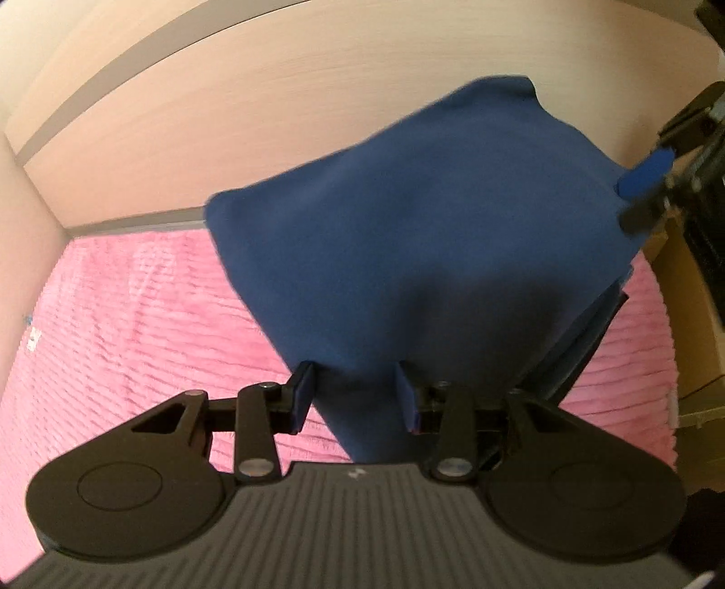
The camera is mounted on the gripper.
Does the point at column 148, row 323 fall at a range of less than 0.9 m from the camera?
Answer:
Yes
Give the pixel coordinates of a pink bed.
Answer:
column 136, row 326
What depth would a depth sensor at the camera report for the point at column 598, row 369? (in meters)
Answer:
Depth: 0.292 m.
